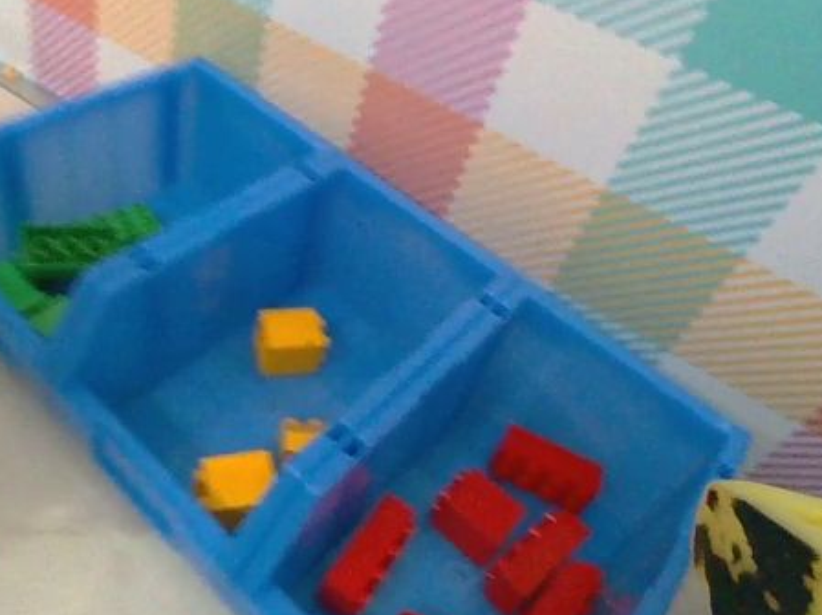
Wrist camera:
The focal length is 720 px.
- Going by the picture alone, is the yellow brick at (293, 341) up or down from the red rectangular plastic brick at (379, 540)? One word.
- up
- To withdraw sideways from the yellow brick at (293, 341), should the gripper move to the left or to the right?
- right
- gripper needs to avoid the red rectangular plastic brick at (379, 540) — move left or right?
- left
